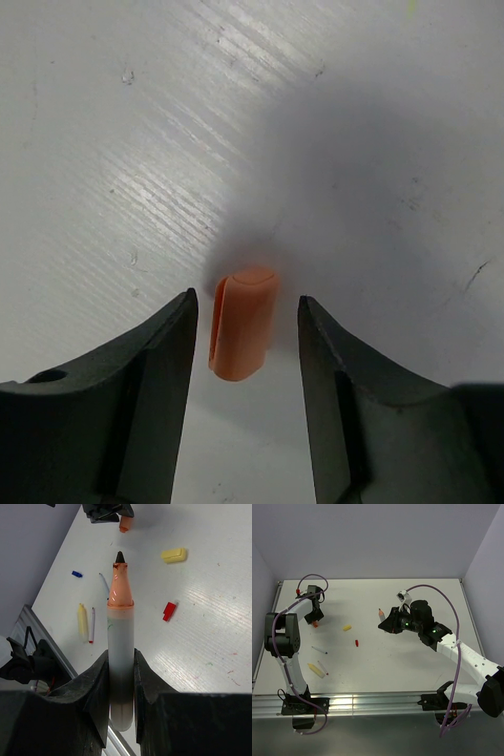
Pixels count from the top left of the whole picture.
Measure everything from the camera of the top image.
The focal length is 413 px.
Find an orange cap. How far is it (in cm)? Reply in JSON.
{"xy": [243, 336], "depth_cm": 14.8}
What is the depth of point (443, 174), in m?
0.14
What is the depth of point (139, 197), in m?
0.15
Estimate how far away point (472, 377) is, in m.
0.17
